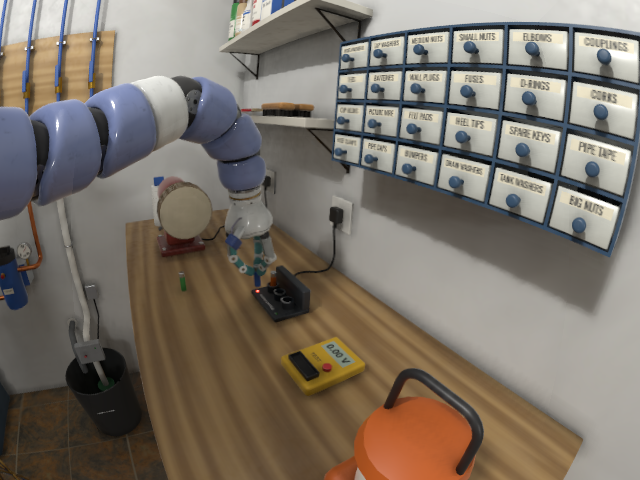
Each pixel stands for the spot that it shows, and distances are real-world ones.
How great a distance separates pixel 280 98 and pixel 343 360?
0.869m

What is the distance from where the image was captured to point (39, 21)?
0.667 m

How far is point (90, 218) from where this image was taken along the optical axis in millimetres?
1097

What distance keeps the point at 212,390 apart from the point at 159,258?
0.537 meters

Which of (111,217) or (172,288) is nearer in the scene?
(172,288)

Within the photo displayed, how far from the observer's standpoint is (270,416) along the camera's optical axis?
0.416m

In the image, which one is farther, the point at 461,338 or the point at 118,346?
the point at 118,346

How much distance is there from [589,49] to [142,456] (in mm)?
1723

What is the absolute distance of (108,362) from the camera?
1.188 m

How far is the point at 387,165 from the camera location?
1.600 feet

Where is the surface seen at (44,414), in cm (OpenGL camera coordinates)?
(-139.1, -88.1, -99.4)

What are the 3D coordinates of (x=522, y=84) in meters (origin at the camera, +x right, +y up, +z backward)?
(0.229, 0.176, -0.278)

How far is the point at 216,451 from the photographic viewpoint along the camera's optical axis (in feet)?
1.134

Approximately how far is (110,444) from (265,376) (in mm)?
1199

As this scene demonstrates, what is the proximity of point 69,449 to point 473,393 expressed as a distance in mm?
1608

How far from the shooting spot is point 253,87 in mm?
1188

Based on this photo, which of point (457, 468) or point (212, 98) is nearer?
point (457, 468)

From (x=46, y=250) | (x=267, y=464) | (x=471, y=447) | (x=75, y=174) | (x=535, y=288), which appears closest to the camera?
(x=471, y=447)

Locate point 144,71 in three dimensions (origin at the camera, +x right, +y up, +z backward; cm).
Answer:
(-70.6, 67.8, -101.7)

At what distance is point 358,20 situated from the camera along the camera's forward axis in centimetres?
62.0

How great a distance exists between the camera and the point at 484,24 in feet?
0.960

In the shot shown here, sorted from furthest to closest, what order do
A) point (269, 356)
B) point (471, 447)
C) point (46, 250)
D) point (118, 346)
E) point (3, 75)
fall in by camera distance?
point (118, 346) > point (46, 250) > point (3, 75) > point (269, 356) > point (471, 447)

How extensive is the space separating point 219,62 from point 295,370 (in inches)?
49.51
